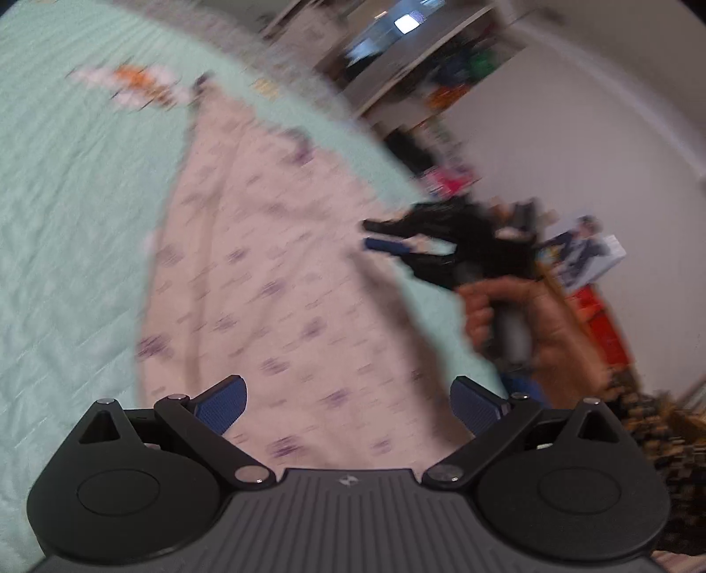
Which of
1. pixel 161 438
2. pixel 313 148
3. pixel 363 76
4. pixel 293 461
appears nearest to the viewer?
pixel 161 438

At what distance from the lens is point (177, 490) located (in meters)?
0.05

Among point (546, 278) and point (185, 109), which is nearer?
point (185, 109)

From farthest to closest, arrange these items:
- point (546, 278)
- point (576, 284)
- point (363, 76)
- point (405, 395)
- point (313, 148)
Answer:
point (363, 76) > point (576, 284) > point (546, 278) > point (313, 148) > point (405, 395)

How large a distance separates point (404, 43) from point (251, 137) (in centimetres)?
287.2

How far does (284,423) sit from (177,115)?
0.32 m

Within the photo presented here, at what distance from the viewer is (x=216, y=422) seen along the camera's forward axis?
10.5 centimetres

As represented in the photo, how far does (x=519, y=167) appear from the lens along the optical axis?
5.935 ft

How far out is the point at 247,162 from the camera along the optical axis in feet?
0.98

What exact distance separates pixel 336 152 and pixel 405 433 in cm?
54.7

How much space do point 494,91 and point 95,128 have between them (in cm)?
266.5

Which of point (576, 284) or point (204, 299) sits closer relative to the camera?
point (204, 299)

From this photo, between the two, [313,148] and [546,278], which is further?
[546,278]

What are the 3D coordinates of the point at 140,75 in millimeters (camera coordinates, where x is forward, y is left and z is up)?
(262, 245, 265)

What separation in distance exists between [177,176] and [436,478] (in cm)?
26.3

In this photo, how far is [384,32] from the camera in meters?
3.35

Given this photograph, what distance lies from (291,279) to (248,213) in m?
0.07

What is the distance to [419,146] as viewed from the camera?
1775 mm

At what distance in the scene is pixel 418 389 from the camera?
285 mm

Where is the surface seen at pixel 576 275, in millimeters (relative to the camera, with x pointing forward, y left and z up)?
(1493, -1268, 130)

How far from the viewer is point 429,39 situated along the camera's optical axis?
197.1 centimetres

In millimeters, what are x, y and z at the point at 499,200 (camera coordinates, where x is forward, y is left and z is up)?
(1873, -973, 629)

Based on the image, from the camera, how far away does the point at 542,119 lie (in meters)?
1.71
